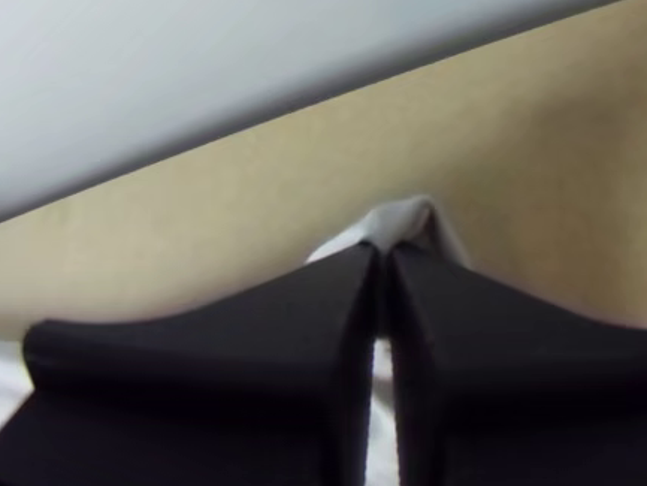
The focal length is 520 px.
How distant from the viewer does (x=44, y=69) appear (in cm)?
23.5

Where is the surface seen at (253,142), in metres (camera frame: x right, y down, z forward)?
(-0.032, -0.044, 0.225)

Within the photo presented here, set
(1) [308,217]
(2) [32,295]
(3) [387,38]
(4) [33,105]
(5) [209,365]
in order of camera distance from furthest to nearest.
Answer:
1. (2) [32,295]
2. (4) [33,105]
3. (3) [387,38]
4. (1) [308,217]
5. (5) [209,365]

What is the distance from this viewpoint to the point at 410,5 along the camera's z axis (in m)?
0.207

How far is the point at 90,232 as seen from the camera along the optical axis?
0.274 m

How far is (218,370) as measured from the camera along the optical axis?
0.042 meters

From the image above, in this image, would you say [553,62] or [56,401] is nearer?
[56,401]

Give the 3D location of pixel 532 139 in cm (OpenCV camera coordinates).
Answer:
(6.9, -3.2, 15.7)

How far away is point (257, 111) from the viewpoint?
268 millimetres

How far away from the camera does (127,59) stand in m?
0.234

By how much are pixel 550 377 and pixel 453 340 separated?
1.5 centimetres

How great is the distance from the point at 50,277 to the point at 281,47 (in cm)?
19.8

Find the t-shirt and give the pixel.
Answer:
(399, 223)

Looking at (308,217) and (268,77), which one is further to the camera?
(268,77)

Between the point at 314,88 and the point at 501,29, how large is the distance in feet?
0.321

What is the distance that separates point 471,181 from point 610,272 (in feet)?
0.184

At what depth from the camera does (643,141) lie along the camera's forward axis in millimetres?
137

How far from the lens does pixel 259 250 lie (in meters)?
0.205
